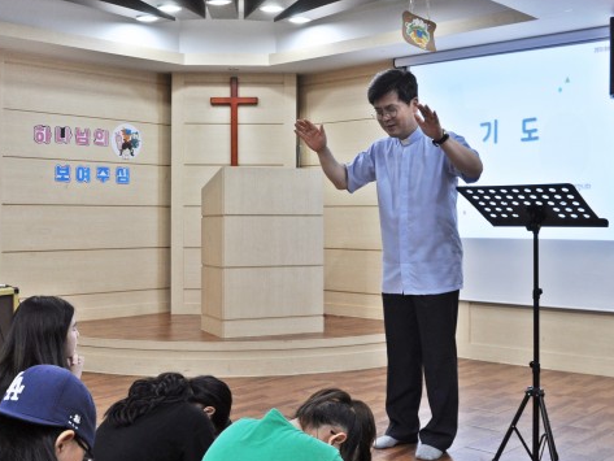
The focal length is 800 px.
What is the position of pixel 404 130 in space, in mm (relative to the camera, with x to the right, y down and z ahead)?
(462, -475, 3762)

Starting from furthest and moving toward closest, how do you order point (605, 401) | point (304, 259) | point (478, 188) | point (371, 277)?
point (371, 277)
point (304, 259)
point (605, 401)
point (478, 188)

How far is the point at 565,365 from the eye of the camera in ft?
19.0

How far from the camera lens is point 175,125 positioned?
7.23m

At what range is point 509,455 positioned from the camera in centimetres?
369

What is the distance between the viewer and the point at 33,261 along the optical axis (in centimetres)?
652

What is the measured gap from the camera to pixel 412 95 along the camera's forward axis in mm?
3676

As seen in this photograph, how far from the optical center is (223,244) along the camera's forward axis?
5536 mm

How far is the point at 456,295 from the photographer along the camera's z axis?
374 cm

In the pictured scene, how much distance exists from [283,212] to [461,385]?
1701mm

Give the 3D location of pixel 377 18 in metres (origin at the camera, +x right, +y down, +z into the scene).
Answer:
(0.57, -1.71, 6.40)

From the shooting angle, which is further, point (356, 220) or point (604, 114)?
point (356, 220)

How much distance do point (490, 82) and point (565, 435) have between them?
300cm

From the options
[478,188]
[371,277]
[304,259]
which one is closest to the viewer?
[478,188]

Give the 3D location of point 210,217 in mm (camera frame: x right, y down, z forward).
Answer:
(-700, -96, 5806)

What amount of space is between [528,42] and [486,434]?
3.14 meters

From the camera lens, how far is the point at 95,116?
691 centimetres

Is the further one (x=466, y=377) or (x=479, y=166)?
(x=466, y=377)

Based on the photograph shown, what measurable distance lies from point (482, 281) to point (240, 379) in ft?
6.86

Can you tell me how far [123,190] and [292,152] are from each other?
1558 mm

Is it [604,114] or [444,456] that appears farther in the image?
[604,114]

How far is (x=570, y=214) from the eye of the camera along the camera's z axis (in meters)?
3.28

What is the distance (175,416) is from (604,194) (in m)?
4.38
